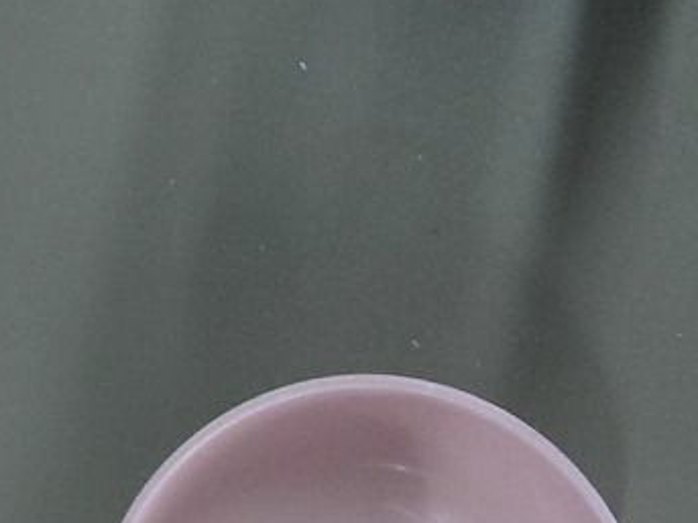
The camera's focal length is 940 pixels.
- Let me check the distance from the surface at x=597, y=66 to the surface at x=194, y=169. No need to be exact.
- 0.13 m.
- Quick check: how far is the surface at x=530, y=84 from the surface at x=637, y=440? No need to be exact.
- 0.11 m.
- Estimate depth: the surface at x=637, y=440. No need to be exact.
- 0.28 m.
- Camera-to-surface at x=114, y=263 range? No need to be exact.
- 0.29 m.
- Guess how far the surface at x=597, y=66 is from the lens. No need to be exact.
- 0.29 m.
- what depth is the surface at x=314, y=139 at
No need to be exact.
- 0.29 m.
